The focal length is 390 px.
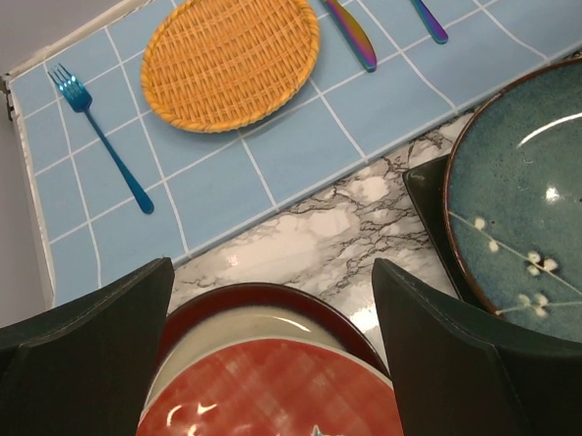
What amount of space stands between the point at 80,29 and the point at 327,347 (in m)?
0.49

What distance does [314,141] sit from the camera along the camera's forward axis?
0.33m

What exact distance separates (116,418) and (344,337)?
0.18m

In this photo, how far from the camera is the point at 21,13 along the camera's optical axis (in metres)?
0.44

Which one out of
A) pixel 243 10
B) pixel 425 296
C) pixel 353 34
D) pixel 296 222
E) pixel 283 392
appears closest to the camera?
pixel 425 296

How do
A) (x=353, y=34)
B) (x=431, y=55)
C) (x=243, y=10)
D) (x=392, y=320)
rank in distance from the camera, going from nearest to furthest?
1. (x=392, y=320)
2. (x=431, y=55)
3. (x=353, y=34)
4. (x=243, y=10)

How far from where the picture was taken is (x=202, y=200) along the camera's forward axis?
1.108ft

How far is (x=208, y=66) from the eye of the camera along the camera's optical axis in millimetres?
378

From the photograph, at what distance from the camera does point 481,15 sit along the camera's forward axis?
0.34m

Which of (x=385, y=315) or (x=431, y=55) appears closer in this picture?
(x=385, y=315)

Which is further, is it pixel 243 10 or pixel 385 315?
pixel 243 10

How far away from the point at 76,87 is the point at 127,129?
0.08 metres

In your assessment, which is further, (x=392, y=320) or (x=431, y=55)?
(x=431, y=55)

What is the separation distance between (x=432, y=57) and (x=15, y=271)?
0.43 metres

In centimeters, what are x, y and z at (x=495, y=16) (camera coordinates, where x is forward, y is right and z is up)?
(33.7, 18.0, 17.7)

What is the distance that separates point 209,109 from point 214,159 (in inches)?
1.84

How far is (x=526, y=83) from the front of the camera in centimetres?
26.5

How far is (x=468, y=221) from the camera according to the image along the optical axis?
0.828 feet

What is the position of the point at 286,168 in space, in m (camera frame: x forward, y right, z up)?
(0.330, -0.004, 0.042)

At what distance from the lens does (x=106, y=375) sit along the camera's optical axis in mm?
97

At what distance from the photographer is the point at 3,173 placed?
0.41 meters

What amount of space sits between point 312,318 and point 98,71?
1.178 ft

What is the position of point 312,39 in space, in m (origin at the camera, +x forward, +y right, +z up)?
(0.345, 0.019, 0.160)
